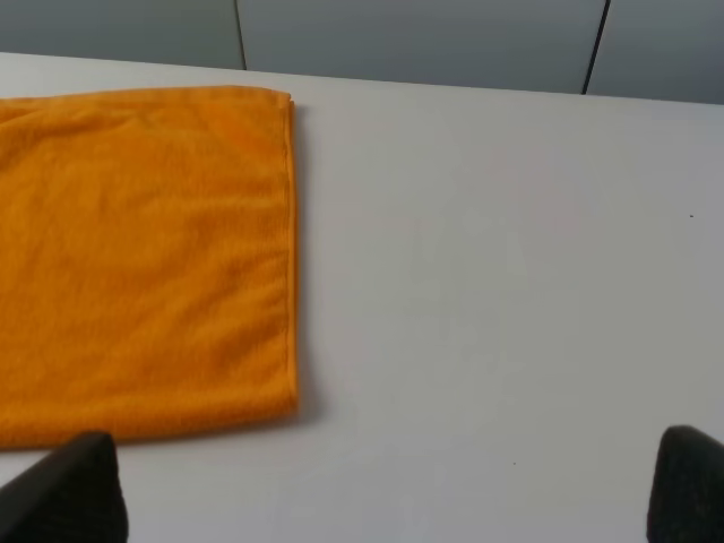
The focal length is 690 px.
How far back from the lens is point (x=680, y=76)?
It's about 74.6 centimeters away.
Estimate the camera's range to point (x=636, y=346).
I'd say 44.0 centimeters.
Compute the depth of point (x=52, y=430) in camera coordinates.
Roughly 39.0 centimeters.
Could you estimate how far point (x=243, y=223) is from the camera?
About 50.1 centimeters.
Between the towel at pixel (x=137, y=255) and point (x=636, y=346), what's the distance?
About 33.6 centimeters, straight-line.
